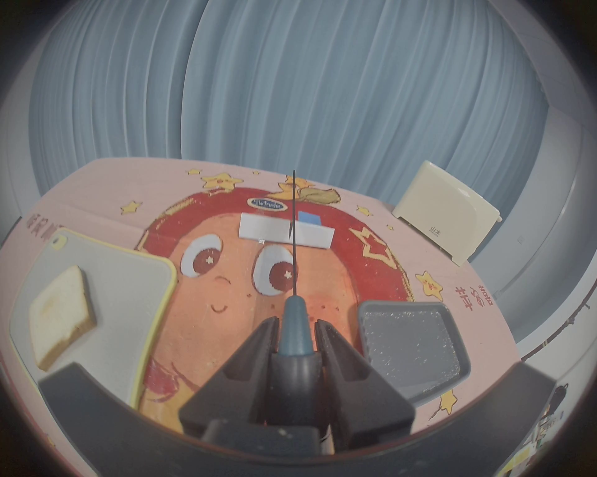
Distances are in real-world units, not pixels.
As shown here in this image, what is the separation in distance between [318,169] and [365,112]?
0.38m

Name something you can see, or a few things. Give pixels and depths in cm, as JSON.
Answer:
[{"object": "tray", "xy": [412, 348], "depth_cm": 12.3}]

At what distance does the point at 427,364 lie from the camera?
11.1 cm

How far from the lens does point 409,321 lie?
149 millimetres

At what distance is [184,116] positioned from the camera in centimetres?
55.1

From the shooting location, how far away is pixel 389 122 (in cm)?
64.3

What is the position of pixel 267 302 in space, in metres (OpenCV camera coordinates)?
(-0.029, 0.057, 0.138)

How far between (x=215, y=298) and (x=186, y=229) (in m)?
0.10

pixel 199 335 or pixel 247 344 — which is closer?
pixel 247 344

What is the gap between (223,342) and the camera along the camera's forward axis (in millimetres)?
102

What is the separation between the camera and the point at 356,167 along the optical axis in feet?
2.71

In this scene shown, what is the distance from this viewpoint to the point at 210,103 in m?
0.57

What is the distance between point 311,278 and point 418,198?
33.3cm

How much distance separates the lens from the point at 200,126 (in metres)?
0.63

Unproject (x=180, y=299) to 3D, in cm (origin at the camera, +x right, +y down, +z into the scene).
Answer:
(-10.2, 5.2, 11.5)

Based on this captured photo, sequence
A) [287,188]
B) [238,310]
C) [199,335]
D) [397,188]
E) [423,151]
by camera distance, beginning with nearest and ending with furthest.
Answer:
1. [199,335]
2. [238,310]
3. [287,188]
4. [423,151]
5. [397,188]

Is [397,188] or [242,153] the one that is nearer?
[242,153]

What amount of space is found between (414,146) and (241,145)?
968 millimetres
